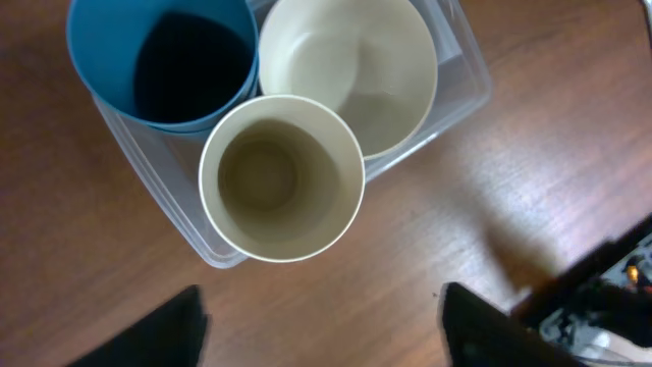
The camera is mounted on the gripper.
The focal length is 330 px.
How far is the blue cup at column 114, row 25 from the tool's pointing line, up or down, in the wrist camera image?
A. down by 3 in B. up by 3 in
B. up by 3 in
Distance, please: fingertips to the container at column 161, row 154.
A. 20 in B. 8 in C. 30 in D. 13 in
D. 13 in
Would a 10 in advance of the TCP along its approach vector fall short of the blue cup at column 114, row 25?
A. Yes B. No
B. No
how far sideways is the blue cup at column 114, row 25 from the tool tip
A. right by 5 in B. left by 5 in
B. left by 5 in
